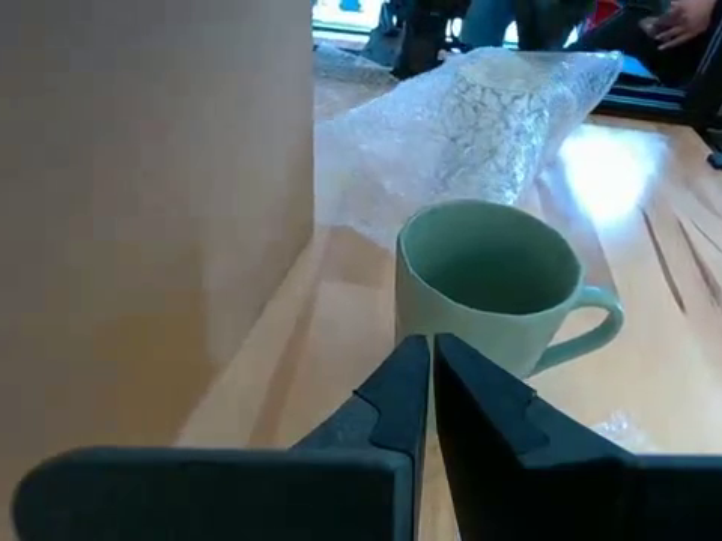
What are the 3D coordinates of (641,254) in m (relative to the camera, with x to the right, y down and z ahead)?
(0.225, -0.013, 0.378)

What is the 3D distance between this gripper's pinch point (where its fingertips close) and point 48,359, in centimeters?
11.8

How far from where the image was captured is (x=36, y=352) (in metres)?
0.15

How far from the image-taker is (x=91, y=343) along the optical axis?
0.17m

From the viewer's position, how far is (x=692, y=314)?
1.082ft

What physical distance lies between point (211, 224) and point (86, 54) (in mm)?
96

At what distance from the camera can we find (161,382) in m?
0.22

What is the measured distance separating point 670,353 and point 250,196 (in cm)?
27.6

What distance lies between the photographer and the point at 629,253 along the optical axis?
0.38 metres

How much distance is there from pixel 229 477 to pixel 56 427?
6.25 inches

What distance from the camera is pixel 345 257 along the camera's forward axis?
36.0 centimetres

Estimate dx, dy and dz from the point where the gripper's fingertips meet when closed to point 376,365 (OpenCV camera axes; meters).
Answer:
(-0.006, 0.036, 0.179)

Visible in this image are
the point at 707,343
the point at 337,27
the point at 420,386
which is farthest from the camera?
the point at 337,27

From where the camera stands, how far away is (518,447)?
58 millimetres

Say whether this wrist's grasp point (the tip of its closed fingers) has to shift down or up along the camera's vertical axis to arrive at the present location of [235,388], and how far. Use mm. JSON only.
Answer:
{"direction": "down", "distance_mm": 44}

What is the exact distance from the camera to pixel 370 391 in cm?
7.6

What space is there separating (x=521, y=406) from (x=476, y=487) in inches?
0.57

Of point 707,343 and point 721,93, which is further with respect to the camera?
point 721,93

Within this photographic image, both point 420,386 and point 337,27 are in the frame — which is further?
point 337,27

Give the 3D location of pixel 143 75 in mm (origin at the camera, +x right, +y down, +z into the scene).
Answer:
(-70, -63, 160)

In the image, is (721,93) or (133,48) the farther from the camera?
(721,93)

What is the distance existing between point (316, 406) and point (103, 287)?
0.14m

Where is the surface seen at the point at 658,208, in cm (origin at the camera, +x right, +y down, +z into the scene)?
(27.2, -5.7, 43.2)

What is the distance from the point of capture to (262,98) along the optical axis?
24.6cm

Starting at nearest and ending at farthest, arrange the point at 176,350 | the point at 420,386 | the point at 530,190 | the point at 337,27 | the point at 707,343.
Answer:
the point at 420,386 → the point at 176,350 → the point at 707,343 → the point at 530,190 → the point at 337,27

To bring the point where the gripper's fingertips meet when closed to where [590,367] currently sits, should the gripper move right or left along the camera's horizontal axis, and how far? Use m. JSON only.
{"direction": "right", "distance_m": 0.125}

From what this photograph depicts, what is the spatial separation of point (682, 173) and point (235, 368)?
1.563ft
